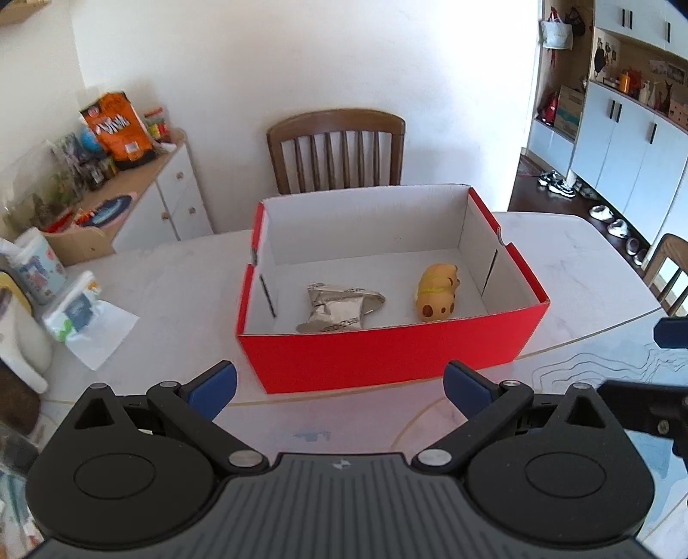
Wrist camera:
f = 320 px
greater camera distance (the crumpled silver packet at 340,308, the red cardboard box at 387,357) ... The crumpled silver packet
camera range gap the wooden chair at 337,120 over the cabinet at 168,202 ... 135 mm
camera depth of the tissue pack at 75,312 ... 340 mm
